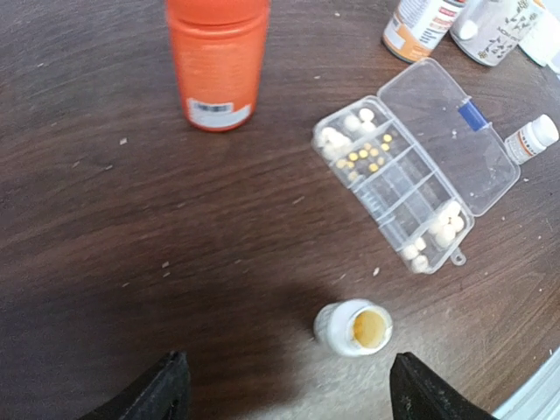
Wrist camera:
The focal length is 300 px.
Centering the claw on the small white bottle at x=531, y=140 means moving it 239 mm to the right and 68 mm up.
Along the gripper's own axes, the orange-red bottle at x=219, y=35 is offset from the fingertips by 34 mm to the left, 116 mm up and 77 mm forward.
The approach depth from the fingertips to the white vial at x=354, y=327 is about 35 mm.
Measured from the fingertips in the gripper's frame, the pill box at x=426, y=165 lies 102 mm to the right, 39 mm up and 141 mm forward.
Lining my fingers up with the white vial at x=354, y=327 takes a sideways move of 30 mm to the right.
